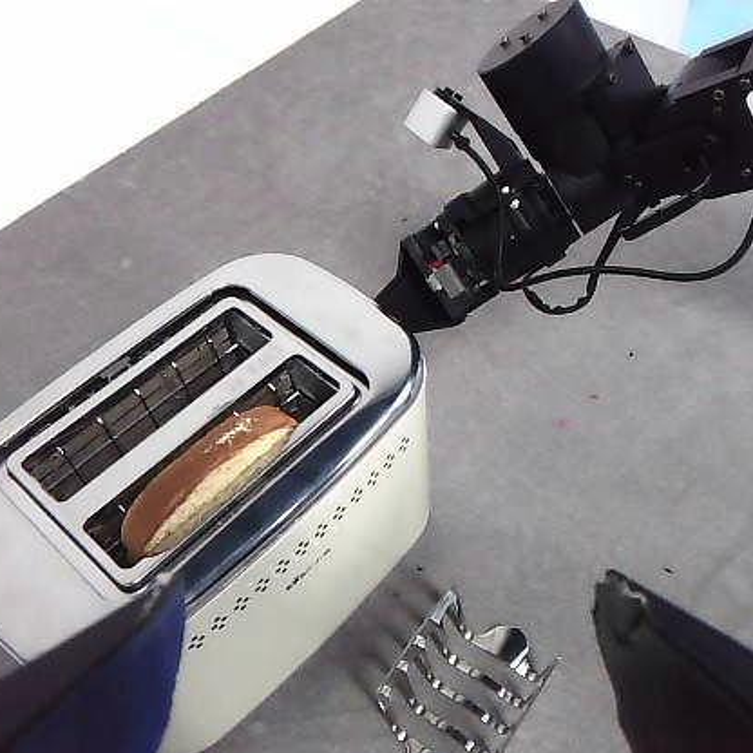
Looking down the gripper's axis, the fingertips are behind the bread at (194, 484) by 24.6 cm.
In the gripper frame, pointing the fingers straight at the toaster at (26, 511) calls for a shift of 17.4 cm left and 9.9 cm down.
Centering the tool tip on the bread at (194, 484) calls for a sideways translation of 9.5 cm left.
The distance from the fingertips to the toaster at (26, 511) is 31.2 cm.
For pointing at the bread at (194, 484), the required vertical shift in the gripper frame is down.
